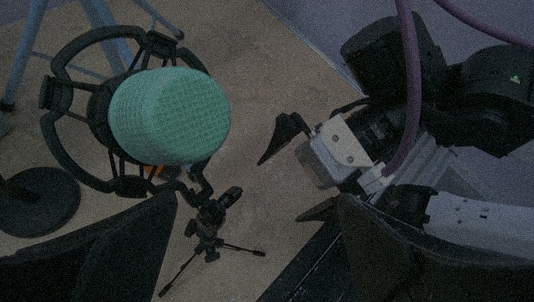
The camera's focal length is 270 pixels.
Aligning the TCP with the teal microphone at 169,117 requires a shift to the left.
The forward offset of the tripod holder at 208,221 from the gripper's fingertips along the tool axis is 1.0 centimetres.
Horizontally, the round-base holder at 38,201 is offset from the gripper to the left.
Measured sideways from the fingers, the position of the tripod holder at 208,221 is 3.7 centimetres to the left.
